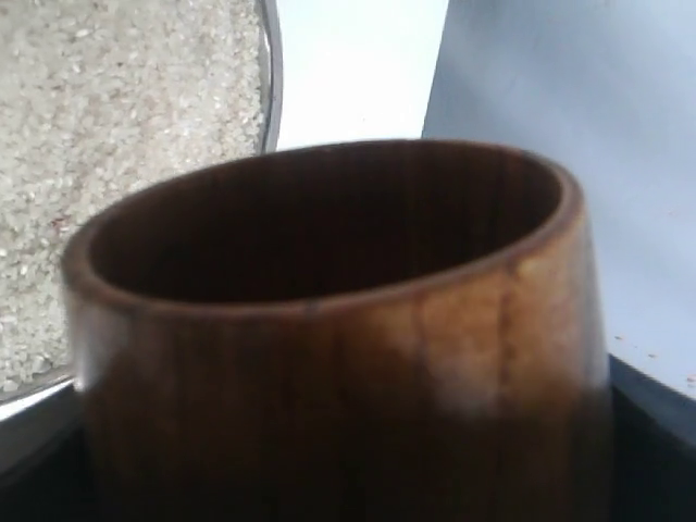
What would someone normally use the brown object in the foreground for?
It is normally used for holding drinks.

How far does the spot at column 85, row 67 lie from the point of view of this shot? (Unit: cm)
17.8

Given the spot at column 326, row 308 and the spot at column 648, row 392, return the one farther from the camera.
spot at column 648, row 392

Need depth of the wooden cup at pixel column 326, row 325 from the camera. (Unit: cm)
5.7

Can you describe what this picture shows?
A dark brown wooden cup is seen up close, with a round container of rice behind it on the left and pale surfaces in the background.

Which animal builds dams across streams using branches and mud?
Beavers build dams out of branches and mud.

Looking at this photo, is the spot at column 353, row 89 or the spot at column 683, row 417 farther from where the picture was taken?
spot at column 353, row 89

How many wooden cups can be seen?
Just one.

